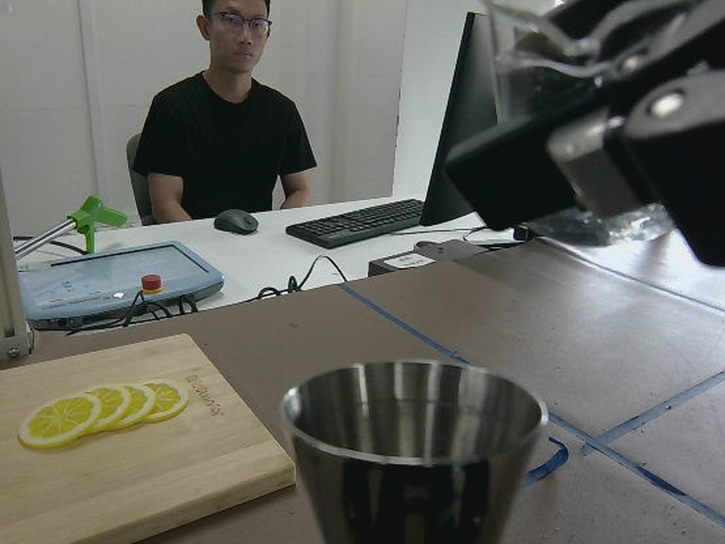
[request] Roughly how much farther back than pixel (500, 168) is pixel (60, 258) (inches)? Round it.
[reply] 37
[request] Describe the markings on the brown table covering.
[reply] Blue lines of tape
[request] Does the person at (232, 113) appear closer to the camera than pixel (109, 382) in this picture?
[reply] no
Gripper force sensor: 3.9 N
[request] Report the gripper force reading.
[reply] 3.9 N
[request] Pixel (507, 535) is how far from the camera (inches)? Round it.
[reply] 16
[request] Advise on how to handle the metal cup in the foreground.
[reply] Grip it gently around its sides and keep it upright so that nothing inside spills.
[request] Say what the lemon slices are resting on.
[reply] The lemon slices are on a wooden cutting board.
[request] How far off is pixel (317, 30) from whoever took this picture (inches)? Round it.
[reply] 102
